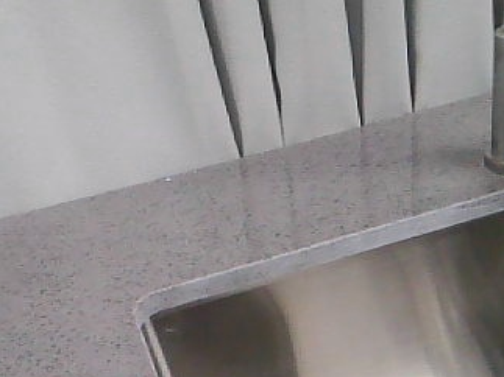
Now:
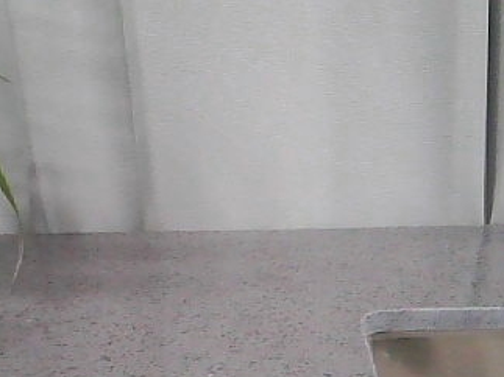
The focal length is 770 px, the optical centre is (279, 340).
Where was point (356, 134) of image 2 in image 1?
[85, 94]
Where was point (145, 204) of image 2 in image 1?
out of view
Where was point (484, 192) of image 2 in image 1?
[230, 126]
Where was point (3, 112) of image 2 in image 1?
out of view
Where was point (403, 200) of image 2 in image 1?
[153, 151]
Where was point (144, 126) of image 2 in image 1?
out of view
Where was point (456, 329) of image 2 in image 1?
[228, 291]
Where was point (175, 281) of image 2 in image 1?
out of view
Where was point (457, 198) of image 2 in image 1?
[206, 138]
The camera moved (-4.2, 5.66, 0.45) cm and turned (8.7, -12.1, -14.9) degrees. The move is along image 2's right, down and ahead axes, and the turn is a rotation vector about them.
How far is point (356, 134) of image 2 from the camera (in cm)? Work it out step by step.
Same point in image 1: (85, 94)
Lens distortion: small
Corrected for the turn = (85, 94) rotated by (-8.7, 12.1, 14.9) degrees = (305, 203)
Shift in y = 203 - 134 = 69 px
Pixels from centre = 203 - 340 = -137 px
Depth = (focal length * move down - pixels from centre * move ahead) / shift = (770 * 5.66 - (-137) * 0.45) / 69 = (4358.2 - (-61.65)) / 69 = 4419.85 / 69 = 64.1 cm
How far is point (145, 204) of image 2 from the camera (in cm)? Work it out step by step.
Same point in image 1: out of view, so can't triangulate
Depth by eye: about 66.8 cm
